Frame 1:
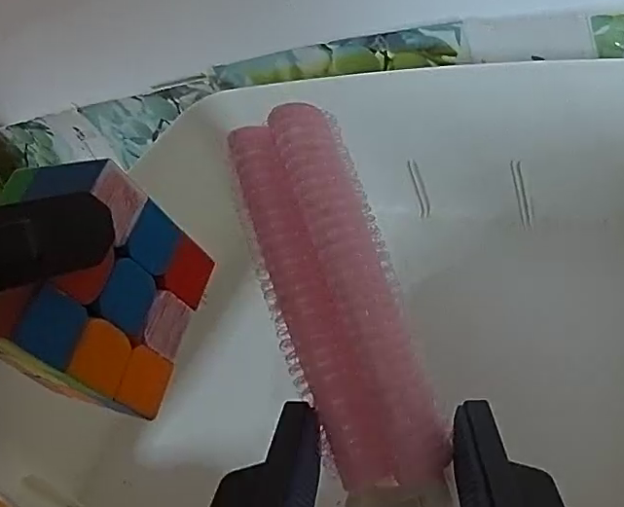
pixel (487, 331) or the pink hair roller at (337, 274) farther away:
Pixel (487, 331).
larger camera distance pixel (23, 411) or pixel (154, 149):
Pixel (154, 149).
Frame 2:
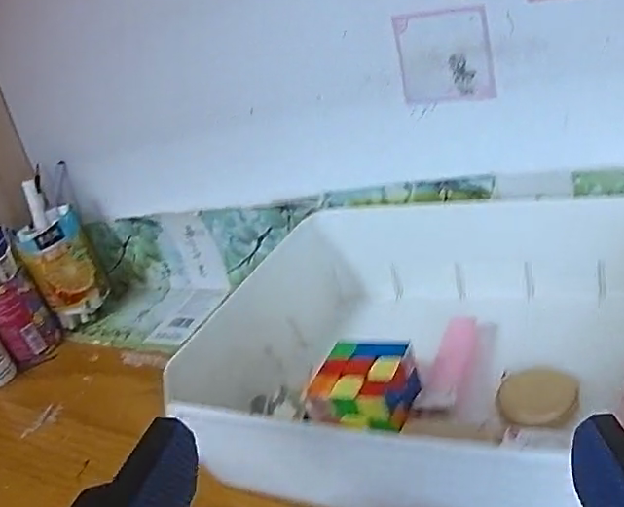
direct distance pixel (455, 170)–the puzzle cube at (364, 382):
19.3 cm.
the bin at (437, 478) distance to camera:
27.0 cm.
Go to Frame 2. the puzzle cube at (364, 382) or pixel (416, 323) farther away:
Pixel (416, 323).
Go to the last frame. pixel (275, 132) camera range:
52.3 cm.
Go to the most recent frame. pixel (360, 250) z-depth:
52.7 cm.
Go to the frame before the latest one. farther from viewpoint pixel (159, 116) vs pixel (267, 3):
Pixel (159, 116).
